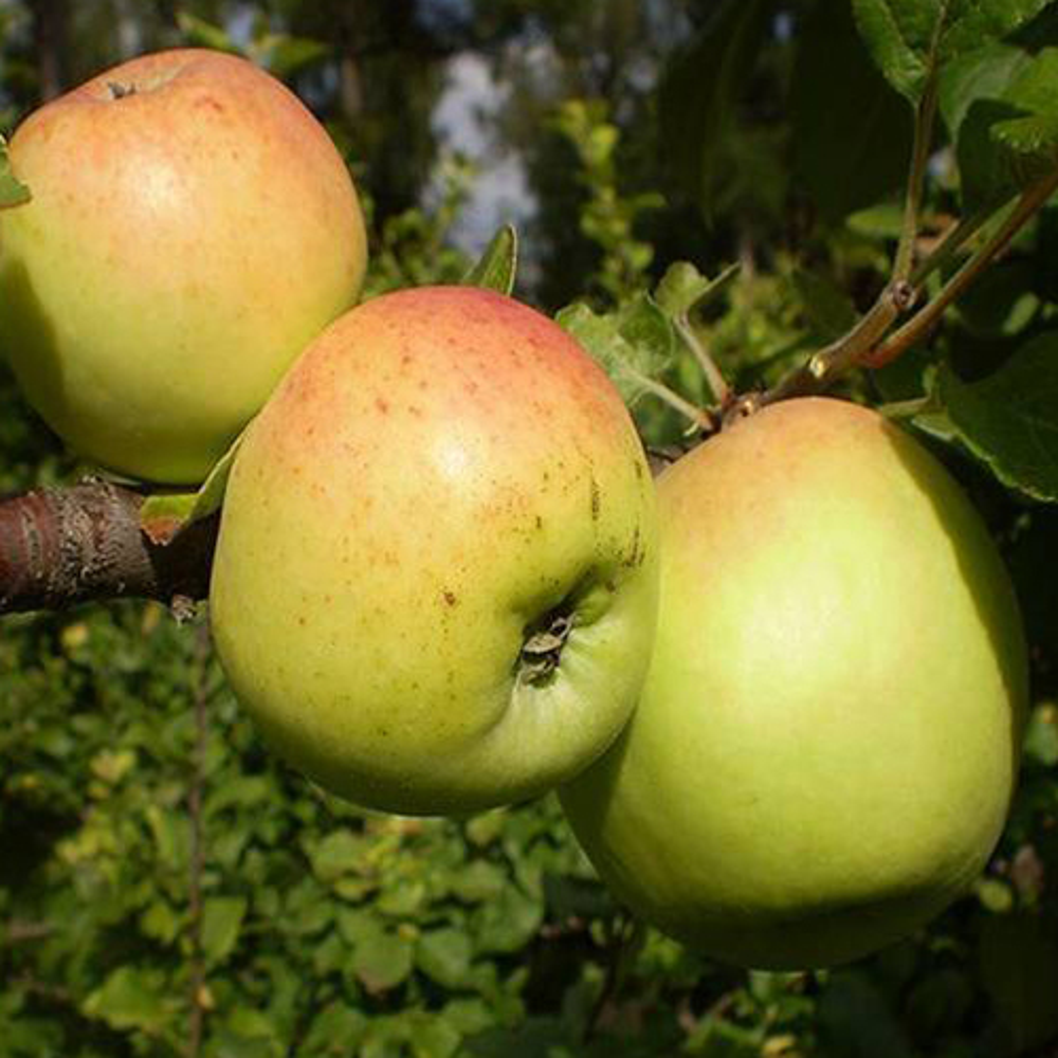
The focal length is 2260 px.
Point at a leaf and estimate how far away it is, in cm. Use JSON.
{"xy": [187, 504], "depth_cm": 33.6}
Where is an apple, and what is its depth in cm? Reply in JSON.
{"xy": [813, 699], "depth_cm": 31.8}
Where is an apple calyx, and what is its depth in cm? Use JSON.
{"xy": [544, 646], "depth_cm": 31.1}
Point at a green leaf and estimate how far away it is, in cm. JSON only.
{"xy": [625, 341], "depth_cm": 36.7}
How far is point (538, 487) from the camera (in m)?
0.298
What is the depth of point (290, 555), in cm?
29.9
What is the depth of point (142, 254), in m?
0.320
